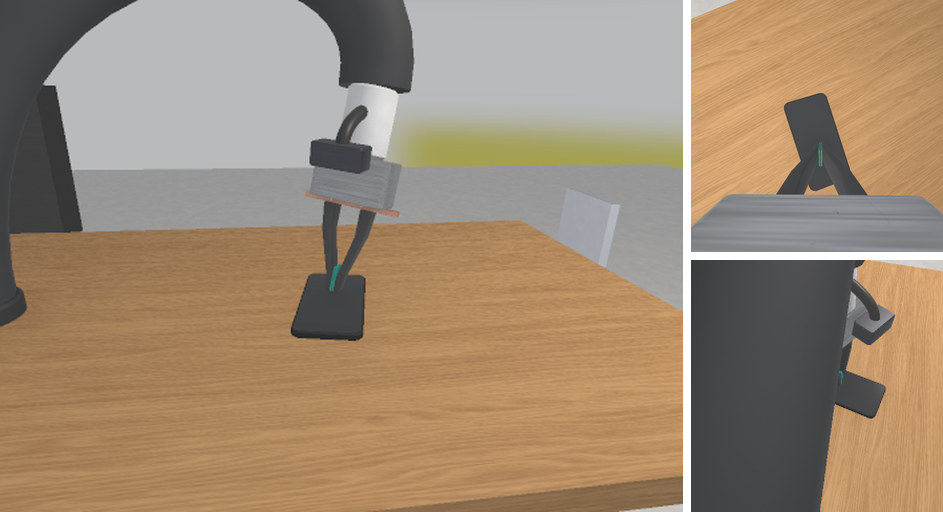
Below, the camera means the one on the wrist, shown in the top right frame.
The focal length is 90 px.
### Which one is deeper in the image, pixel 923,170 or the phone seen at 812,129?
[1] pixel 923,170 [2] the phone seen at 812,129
1

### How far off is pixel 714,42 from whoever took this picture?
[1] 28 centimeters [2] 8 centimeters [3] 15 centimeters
3

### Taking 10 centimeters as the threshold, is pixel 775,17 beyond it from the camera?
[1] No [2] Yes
2

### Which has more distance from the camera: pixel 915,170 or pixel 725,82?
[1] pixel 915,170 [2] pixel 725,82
1

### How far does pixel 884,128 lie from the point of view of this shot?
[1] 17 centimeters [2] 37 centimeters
1

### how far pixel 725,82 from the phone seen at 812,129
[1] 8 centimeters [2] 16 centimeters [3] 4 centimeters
2

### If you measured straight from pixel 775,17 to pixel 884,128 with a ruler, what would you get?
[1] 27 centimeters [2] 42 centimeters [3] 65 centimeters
1

